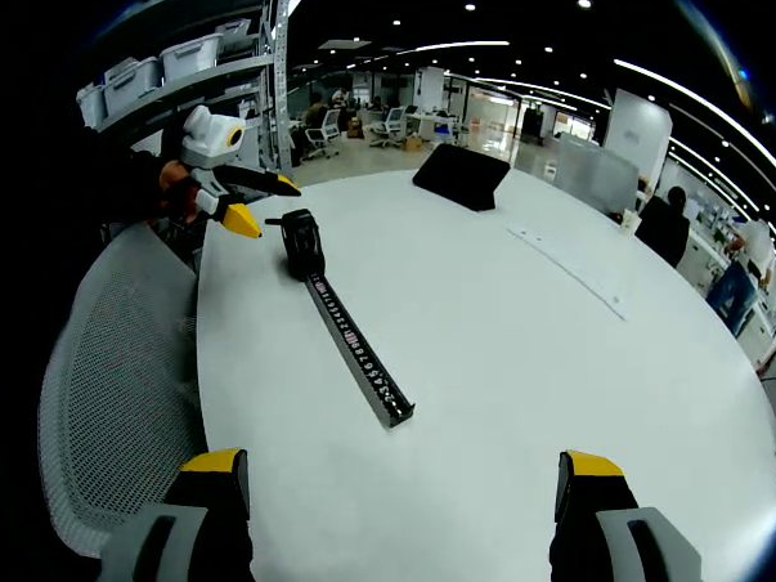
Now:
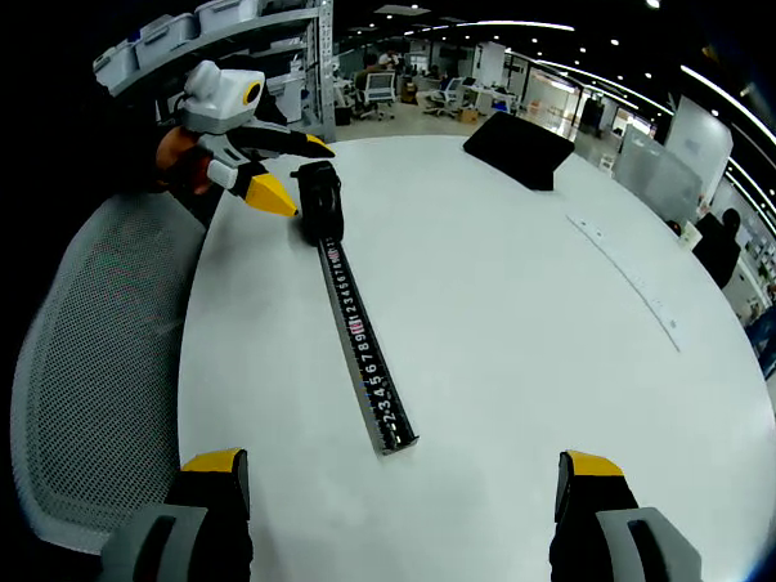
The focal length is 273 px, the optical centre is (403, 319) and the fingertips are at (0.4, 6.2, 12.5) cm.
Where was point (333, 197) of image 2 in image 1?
[315, 239]
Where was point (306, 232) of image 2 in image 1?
[293, 270]
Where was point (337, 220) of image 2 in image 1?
[320, 258]
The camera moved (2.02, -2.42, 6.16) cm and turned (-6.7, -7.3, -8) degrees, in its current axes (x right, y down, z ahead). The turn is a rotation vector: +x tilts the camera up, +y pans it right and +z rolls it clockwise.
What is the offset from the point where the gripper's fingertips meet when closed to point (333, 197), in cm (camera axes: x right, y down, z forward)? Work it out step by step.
In image 1: (315, 239)
Lens distortion: small
Without the rotation = (315, 239) rotated by (6.7, 7.3, 8) degrees = (363, 197)
Shift in x = 363 - 333 = 30 px
Pixels from centre = 363 - 403 = -40 px
Depth = (focal length · move right - pixels from centre · move ahead) / shift = (273 · 2.02 - (-40) · 6.16) / 30 = (551.46 - (-246.4)) / 30 = 797.86 / 30 = 26.6 cm
Right of the camera ≈ -7.5 cm
Down from the camera ≈ -13.1 cm
Offset = (right, down, depth) - fingertips = (-7.5, -13.1, 26.6) - (0.4, 6.2, 12.5) = (-7.9, -19.3, 14.1) cm
Between the fingers? no
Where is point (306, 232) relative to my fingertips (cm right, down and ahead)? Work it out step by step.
In image 1: (293, 270)
Lens distortion: small
Without the rotation = (293, 270) rotated by (6.7, 7.3, 8) degrees = (339, 226)
Shift in x = 339 - 306 = 33 px
Pixels from centre = 339 - 403 = -64 px
Depth = (focal length · move right - pixels from centre · move ahead) / shift = (273 · 2.02 - (-64) · 6.16) / 33 = (551.46 - (-394.24)) / 33 = 945.7 / 33 = 28.7 cm
Right of the camera ≈ -11.0 cm
Down from the camera ≈ -9.9 cm
Offset = (right, down, depth) - fingertips = (-11.0, -9.9, 28.7) - (0.4, 6.2, 12.5) = (-11.4, -16.1, 16.2) cm
Between the fingers? no
